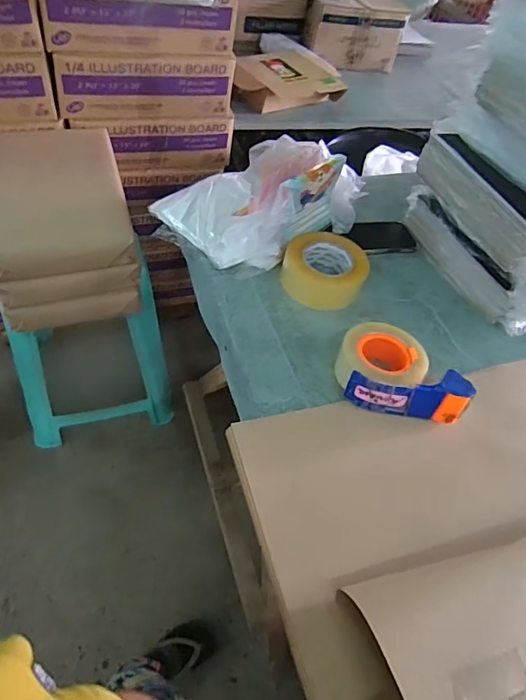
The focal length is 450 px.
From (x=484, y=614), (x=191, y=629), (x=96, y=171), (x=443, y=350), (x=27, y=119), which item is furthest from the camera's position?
(x=191, y=629)

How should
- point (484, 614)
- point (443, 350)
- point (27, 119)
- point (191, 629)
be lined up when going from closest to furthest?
point (484, 614)
point (443, 350)
point (27, 119)
point (191, 629)

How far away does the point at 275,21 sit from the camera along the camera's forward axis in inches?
61.72

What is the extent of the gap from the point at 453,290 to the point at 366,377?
0.32m

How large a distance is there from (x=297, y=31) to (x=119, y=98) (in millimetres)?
983

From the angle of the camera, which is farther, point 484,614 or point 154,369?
point 154,369

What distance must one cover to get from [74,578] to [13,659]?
1.15 meters

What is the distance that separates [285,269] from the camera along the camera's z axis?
2.361 ft

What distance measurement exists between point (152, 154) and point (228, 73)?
0.891 ft

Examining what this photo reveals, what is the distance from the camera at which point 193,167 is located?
1201mm

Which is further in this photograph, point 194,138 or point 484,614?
point 194,138

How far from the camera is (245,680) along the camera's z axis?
3.840 ft

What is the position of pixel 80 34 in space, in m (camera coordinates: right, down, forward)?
(-0.386, -0.672, 0.899)

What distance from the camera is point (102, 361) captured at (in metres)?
1.27

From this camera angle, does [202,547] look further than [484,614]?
Yes

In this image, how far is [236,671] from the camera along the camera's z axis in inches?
46.40

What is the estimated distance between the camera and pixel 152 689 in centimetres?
75.8

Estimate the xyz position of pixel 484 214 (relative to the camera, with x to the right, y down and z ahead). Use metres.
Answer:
(0.320, -0.199, 0.666)

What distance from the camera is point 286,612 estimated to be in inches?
17.90

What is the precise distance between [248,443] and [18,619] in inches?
38.67

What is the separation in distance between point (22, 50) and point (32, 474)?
1.11m

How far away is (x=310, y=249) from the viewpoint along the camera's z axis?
2.462 feet

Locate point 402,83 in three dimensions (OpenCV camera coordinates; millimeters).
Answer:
(509, -983, 1637)
